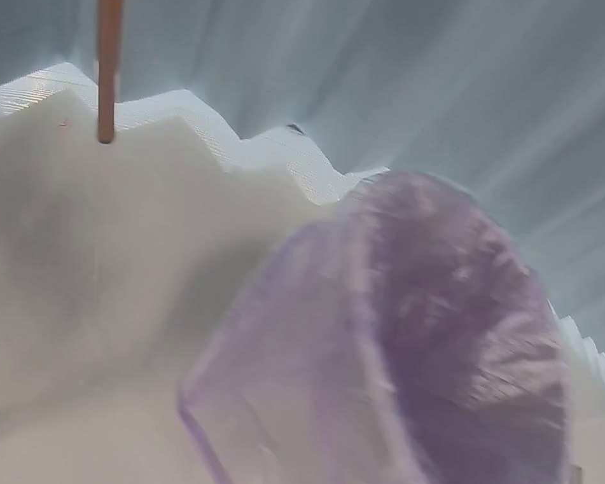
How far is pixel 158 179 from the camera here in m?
0.45

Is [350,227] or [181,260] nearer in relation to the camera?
[350,227]

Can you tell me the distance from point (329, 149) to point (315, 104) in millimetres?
73

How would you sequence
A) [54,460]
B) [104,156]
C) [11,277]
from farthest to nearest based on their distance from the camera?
1. [104,156]
2. [11,277]
3. [54,460]

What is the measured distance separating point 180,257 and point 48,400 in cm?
22.5

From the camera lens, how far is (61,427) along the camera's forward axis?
0.20 metres

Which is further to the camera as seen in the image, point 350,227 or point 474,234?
point 474,234

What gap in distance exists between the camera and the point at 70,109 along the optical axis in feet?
1.46

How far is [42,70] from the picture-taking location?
469 mm

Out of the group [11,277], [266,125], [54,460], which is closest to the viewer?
[54,460]

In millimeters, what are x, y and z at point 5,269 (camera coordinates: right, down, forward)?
(-307, 10, 257)

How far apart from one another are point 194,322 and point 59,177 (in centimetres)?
27.0

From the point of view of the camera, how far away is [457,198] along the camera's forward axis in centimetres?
24.7

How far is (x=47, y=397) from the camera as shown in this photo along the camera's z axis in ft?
0.69

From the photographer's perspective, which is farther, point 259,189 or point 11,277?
point 259,189

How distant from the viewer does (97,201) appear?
370mm

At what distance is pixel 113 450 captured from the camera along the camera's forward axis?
0.22 meters

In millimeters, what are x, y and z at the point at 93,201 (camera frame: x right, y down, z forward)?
(-254, -64, 366)

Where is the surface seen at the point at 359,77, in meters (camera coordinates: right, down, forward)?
(0.090, -0.232, 0.481)

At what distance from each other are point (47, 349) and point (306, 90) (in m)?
0.51

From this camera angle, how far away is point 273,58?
43.6cm

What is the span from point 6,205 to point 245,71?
0.36 m
